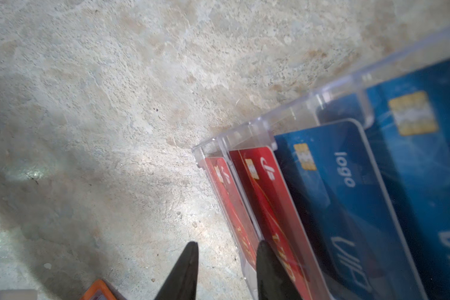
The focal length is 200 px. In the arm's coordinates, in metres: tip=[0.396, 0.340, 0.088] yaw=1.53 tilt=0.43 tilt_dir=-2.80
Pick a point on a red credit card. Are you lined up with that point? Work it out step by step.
Red credit card: at (256, 165)
Going straight down, the gripper lands at: (233, 208)
Gap right in the picture ≈ 0.015 m
Gap up in the picture ≈ 0.038 m
Picture right, in the arm's axes = (cos(yaw), sin(yaw)) = (cos(1.53), sin(1.53)) = (0.041, 0.999)
Picture up, in the arm's axes = (-sin(yaw), cos(yaw)) = (-0.999, 0.041)
Move = gap right × picture right + gap up × picture up = 0.015 × (0.041, 0.999) + 0.038 × (-0.999, 0.041) = (-0.037, 0.017) m
Goal = tip + move = (0.396, 0.340) + (-0.037, 0.017) = (0.359, 0.357) m
Distance to move = √((-0.037)² + 0.017²) = 0.041 m
Lined up (within 0.02 m)? 0.041 ≥ 0.02, so no
